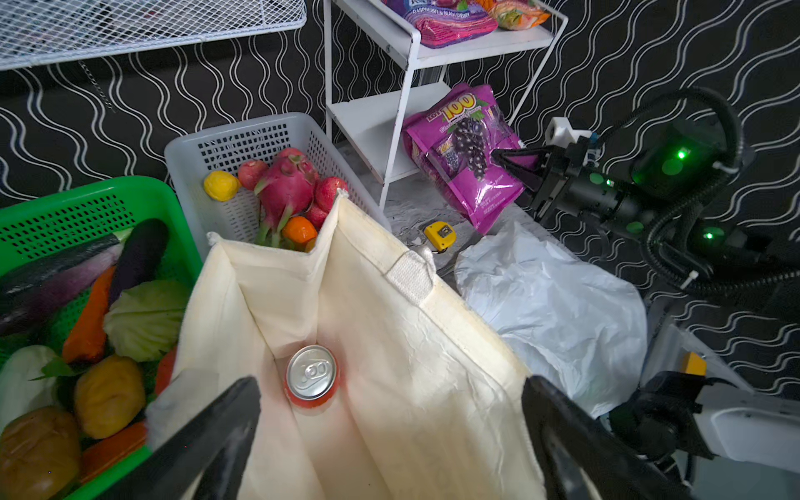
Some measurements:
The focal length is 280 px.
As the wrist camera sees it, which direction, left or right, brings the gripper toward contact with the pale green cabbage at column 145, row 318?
Left.

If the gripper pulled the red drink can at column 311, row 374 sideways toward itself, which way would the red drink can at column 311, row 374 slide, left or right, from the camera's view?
Right.

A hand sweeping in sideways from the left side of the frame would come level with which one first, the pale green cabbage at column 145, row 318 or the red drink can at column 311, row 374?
The pale green cabbage.

